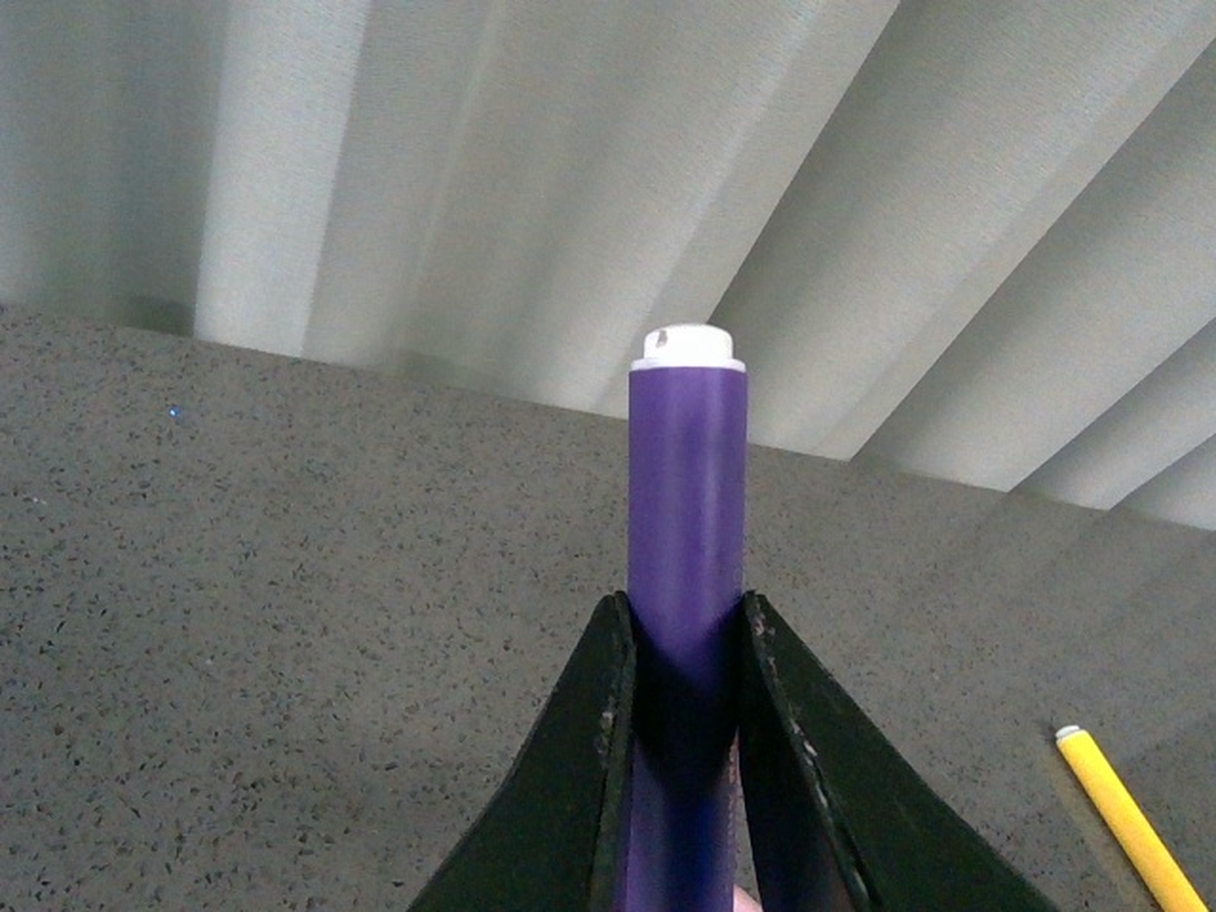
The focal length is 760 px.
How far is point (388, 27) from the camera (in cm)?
25.9
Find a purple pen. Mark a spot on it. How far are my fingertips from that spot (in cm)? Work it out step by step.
Where the fingertips would meet: at (674, 627), depth ≈ 10.2 cm
Purple pen: at (686, 388), depth ≈ 9.1 cm
Ahead = object depth − fingertip depth = 9.1 − 10.2 = -1.1 cm
Right of the fingertips ≈ 0.1 cm
Down from the fingertips ≈ -3.1 cm
Straight-line distance = √(ahead² + right² + down²) = √((-1.1)² + 0.1² + (-3.1)²) = 3.3 cm
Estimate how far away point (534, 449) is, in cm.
39.3
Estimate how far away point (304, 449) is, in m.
0.325
